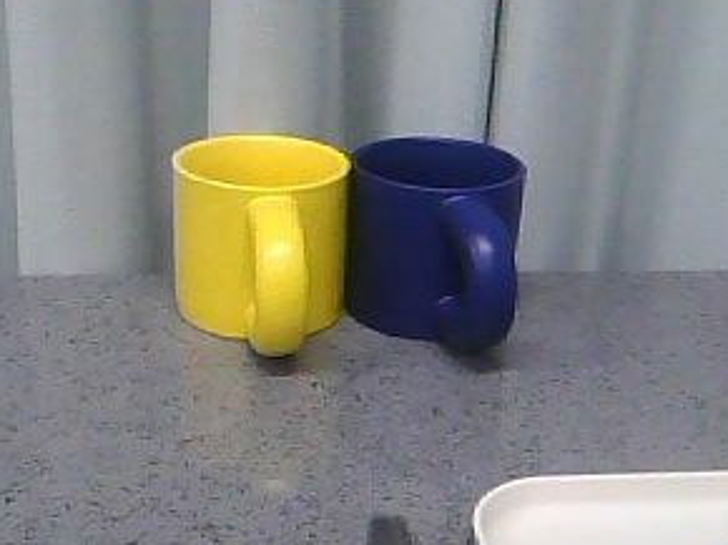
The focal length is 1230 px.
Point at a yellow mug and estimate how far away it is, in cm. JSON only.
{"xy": [262, 242], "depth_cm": 55.9}
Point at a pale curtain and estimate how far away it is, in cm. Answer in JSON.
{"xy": [11, 11], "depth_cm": 61.7}
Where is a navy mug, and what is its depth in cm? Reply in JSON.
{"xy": [435, 234], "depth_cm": 58.7}
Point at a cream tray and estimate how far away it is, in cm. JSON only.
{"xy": [523, 523], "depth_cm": 47.1}
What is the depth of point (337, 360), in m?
0.60
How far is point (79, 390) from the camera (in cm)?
55.8
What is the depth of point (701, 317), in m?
0.66
